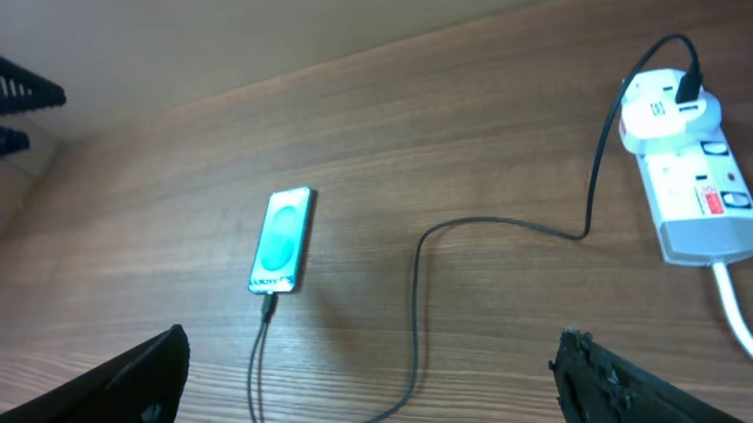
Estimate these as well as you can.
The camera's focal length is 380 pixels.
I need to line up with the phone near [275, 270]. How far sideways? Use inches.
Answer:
left: 5
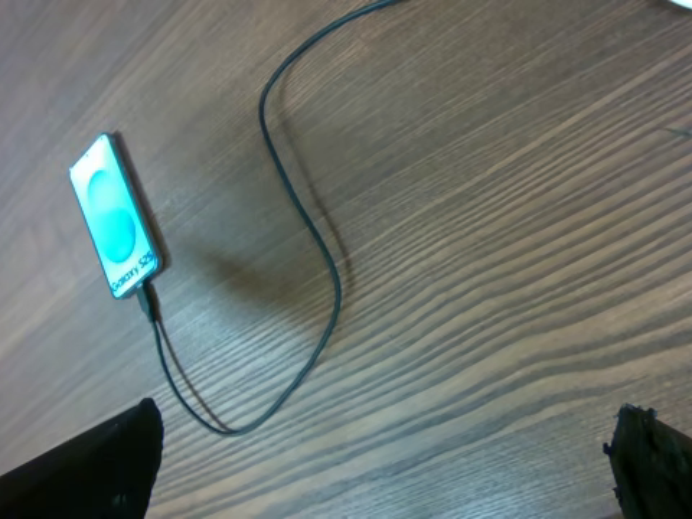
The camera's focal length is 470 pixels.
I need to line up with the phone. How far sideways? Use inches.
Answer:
left: 9
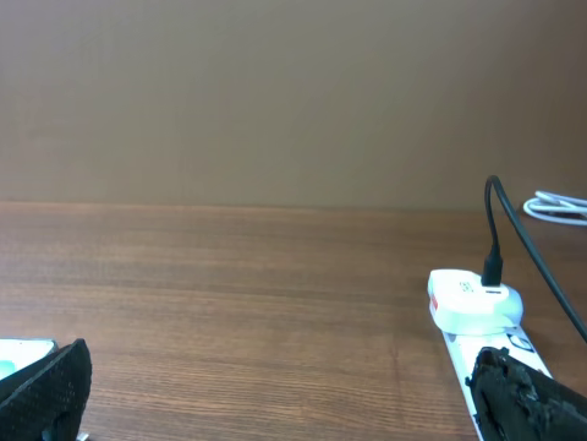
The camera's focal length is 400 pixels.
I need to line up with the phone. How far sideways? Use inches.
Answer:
left: 10
